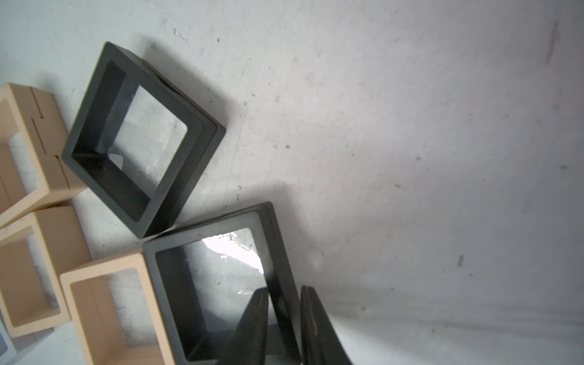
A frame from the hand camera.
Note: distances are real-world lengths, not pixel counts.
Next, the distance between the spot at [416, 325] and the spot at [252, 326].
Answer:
7.8cm
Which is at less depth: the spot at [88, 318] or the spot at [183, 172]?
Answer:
the spot at [183, 172]
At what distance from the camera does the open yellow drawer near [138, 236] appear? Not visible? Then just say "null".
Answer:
null
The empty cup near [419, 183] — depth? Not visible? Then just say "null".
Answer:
null
